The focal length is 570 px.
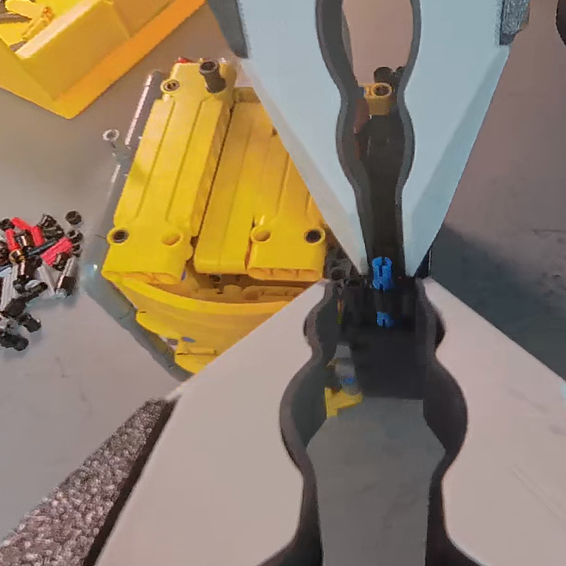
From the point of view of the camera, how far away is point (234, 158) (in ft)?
0.671

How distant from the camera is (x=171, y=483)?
8.1 cm

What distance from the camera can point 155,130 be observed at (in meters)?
0.207

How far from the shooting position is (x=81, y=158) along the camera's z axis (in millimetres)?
382

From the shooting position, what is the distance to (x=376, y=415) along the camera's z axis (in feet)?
0.740
